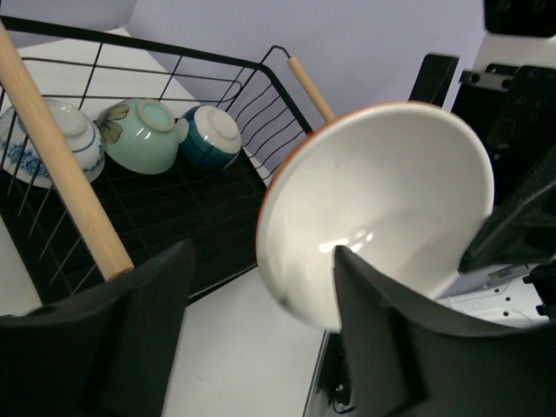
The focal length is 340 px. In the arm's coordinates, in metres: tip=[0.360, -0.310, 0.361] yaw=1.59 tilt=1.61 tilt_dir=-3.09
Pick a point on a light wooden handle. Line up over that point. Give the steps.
Light wooden handle: at (91, 221)
Going straight down, the gripper lands at: (263, 251)
Offset right in the image ≈ -0.064 m
Offset up in the image ≈ 0.051 m
Image right, in the arm's axes = (cos(yaw), sin(yaw)) = (cos(1.59), sin(1.59)) = (-0.019, 1.000)
Image up, in the arm's axes = (-sin(yaw), cos(yaw)) = (-1.000, -0.019)
Move = offset right · image right + offset up · image up = -0.064 · (-0.019, 1.000) + 0.051 · (-1.000, -0.019) = (-0.050, -0.065) m
Goal = tip + move = (0.360, -0.310) + (-0.050, -0.065) = (0.310, -0.375) m
Distance to move = √((-0.050)² + (-0.065)²) = 0.082 m
Already lined up (within 0.02 m)? 0.082 ≥ 0.02, so no
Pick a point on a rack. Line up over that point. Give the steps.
Rack: at (172, 206)
Going straight down, the gripper lands at: (263, 251)
Offset right in the image ≈ 0.032 m, ignoring height (the point only appears left of the landing spot because of the viewpoint)
Offset up in the image ≈ 0.258 m
Image right, in the arm's axes = (cos(yaw), sin(yaw)) = (cos(1.59), sin(1.59)) = (-0.019, 1.000)
Image up, in the arm's axes = (-sin(yaw), cos(yaw)) = (-1.000, -0.019)
Move = offset right · image right + offset up · image up = 0.032 · (-0.019, 1.000) + 0.258 · (-1.000, -0.019) = (-0.259, 0.027) m
Goal = tip + move = (0.360, -0.310) + (-0.259, 0.027) = (0.101, -0.283) m
Distance to move = √((-0.259)² + 0.027²) = 0.260 m
Already lined up (within 0.02 m)? 0.260 ≥ 0.02, so no
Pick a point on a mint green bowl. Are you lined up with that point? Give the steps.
Mint green bowl: at (140, 135)
Going straight down, the gripper lands at: (263, 251)
Offset right in the image ≈ -0.055 m
Offset up in the image ≈ 0.286 m
Image right, in the arm's axes = (cos(yaw), sin(yaw)) = (cos(1.59), sin(1.59)) = (-0.019, 1.000)
Image up, in the arm's axes = (-sin(yaw), cos(yaw)) = (-1.000, -0.019)
Move = offset right · image right + offset up · image up = -0.055 · (-0.019, 1.000) + 0.286 · (-1.000, -0.019) = (-0.285, -0.060) m
Goal = tip + move = (0.360, -0.310) + (-0.285, -0.060) = (0.075, -0.370) m
Distance to move = √((-0.285)² + (-0.060)²) = 0.291 m
Lined up (within 0.02 m)? 0.291 ≥ 0.02, so no
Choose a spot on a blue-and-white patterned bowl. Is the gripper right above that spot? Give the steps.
Blue-and-white patterned bowl: at (211, 145)
Going straight down, the gripper lands at: (263, 251)
Offset right in the image ≈ 0.044 m, ignoring height (the point only appears left of the landing spot because of the viewpoint)
Offset up in the image ≈ 0.341 m
Image right, in the arm's axes = (cos(yaw), sin(yaw)) = (cos(1.59), sin(1.59)) = (-0.019, 1.000)
Image up, in the arm's axes = (-sin(yaw), cos(yaw)) = (-1.000, -0.019)
Move = offset right · image right + offset up · image up = 0.044 · (-0.019, 1.000) + 0.341 · (-1.000, -0.019) = (-0.342, 0.038) m
Goal = tip + move = (0.360, -0.310) + (-0.342, 0.038) = (0.018, -0.272) m
Distance to move = √((-0.342)² + 0.038²) = 0.344 m
Lined up (within 0.02 m)? 0.344 ≥ 0.02, so no
